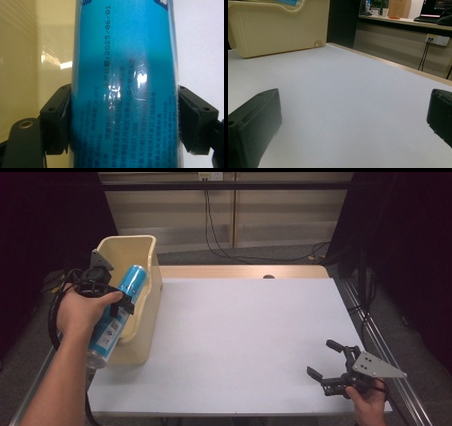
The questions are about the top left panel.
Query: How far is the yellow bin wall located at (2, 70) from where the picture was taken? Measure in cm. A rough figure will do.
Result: 16cm
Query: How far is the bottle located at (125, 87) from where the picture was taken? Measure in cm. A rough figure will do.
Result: 7cm
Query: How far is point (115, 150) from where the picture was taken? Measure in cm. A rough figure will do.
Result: 6cm
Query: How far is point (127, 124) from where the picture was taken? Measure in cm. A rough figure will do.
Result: 6cm
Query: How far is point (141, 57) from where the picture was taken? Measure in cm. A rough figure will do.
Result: 7cm
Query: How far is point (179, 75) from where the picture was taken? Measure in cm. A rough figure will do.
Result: 30cm
